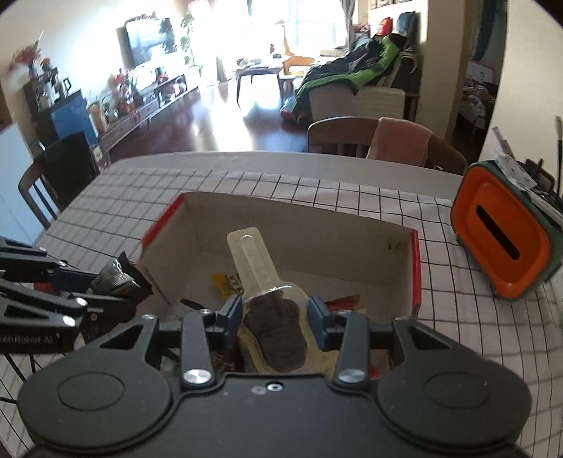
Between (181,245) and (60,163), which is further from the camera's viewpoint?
(60,163)

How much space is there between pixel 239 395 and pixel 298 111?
80.35 inches

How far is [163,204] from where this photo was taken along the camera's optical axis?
0.473 meters

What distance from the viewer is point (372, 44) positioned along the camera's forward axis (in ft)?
4.876

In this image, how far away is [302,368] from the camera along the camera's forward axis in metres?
0.134

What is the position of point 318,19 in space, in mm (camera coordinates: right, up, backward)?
(688, 3602, -3100)

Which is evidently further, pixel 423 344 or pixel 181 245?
pixel 181 245

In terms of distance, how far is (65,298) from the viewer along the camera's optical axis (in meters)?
0.114

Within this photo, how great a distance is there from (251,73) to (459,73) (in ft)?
7.992

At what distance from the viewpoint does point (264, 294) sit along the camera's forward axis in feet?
0.480

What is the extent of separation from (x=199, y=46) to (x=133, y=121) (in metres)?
2.156

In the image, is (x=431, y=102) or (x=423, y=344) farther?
(x=431, y=102)

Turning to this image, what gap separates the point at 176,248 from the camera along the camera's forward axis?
12.32 inches

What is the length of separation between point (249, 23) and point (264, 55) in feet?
2.840

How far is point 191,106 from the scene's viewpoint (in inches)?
132.75

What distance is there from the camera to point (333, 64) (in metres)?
1.634

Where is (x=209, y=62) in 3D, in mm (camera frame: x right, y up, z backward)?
(-1164, 3107, -3703)

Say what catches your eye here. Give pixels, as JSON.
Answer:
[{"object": "orange holder", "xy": [503, 243]}]
